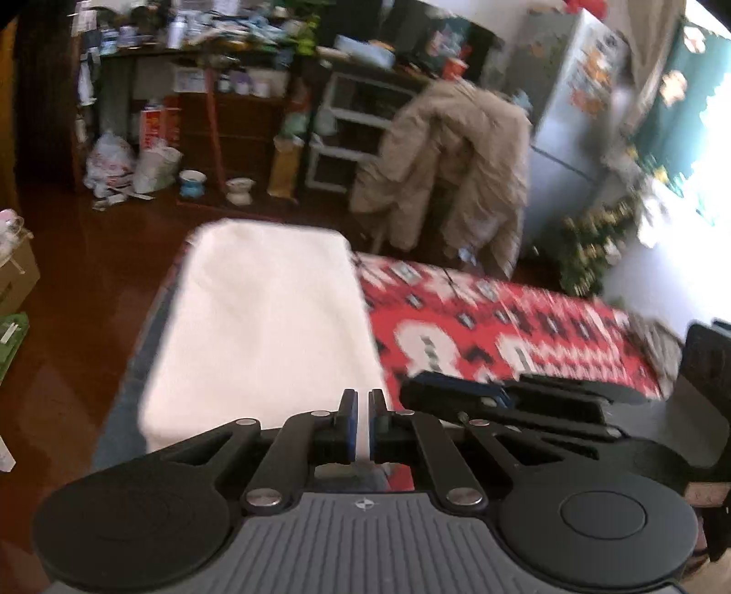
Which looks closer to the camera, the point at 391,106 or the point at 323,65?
the point at 323,65

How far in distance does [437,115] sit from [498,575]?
3.425ft

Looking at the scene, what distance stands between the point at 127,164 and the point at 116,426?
5.817ft

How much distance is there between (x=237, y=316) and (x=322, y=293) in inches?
2.63

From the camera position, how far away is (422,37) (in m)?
1.274

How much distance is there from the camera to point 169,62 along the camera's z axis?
3.463 feet

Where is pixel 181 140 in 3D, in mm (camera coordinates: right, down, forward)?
(-867, -840, 1275)

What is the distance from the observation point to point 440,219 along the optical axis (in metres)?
1.214

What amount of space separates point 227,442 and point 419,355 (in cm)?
27.1

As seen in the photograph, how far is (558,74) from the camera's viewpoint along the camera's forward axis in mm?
1035

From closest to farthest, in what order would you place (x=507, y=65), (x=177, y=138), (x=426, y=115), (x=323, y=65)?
(x=426, y=115) < (x=323, y=65) < (x=177, y=138) < (x=507, y=65)

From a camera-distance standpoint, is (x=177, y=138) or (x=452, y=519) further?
(x=177, y=138)

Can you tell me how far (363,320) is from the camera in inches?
9.56

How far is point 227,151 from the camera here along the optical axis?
1342 millimetres

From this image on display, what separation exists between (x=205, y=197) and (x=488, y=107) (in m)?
1.270

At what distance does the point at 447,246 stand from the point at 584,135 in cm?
98.4

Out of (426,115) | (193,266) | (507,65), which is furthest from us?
(507,65)

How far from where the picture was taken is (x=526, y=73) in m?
1.252

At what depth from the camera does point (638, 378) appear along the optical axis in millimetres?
428

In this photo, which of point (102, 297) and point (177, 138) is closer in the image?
point (102, 297)

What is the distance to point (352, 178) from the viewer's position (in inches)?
67.90

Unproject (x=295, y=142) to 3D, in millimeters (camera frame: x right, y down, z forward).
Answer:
(-307, -778, 1339)

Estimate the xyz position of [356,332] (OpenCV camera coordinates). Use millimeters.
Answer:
(-6, 10, 232)
